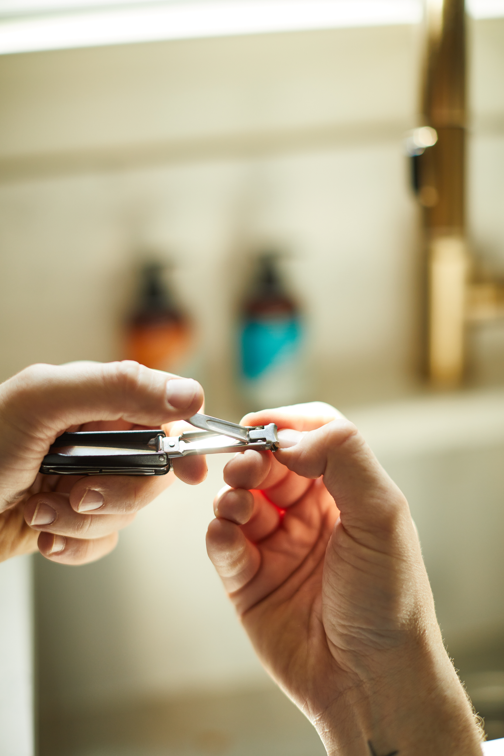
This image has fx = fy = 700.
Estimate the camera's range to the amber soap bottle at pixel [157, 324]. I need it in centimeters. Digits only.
88.4
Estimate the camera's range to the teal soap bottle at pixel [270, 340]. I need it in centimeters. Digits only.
90.5
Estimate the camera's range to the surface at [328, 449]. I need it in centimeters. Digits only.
56.6
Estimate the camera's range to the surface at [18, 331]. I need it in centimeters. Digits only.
95.3
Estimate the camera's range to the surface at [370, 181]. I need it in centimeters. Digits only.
96.3
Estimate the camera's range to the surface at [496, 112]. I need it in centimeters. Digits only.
95.7
